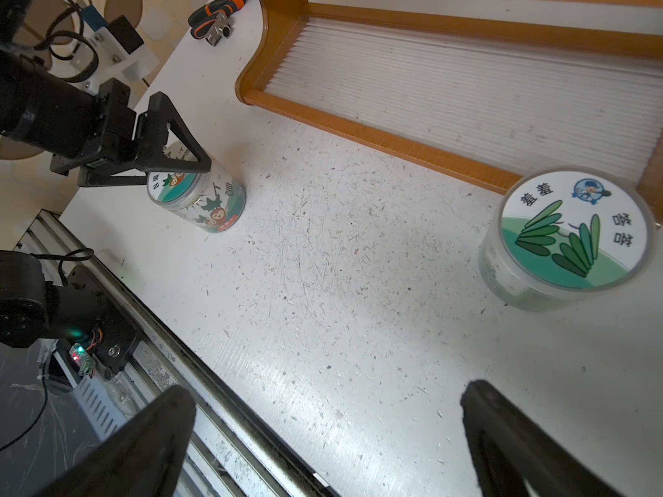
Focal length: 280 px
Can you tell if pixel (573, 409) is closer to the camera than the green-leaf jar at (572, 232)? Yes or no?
No.
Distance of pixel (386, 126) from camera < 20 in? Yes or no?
Yes.
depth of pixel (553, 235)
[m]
About 0.186 m from the camera.
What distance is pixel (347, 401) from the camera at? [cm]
Looks like 27.3 cm.
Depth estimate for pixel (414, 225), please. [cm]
Roughly 30.5 cm.
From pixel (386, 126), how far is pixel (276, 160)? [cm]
15.6 cm
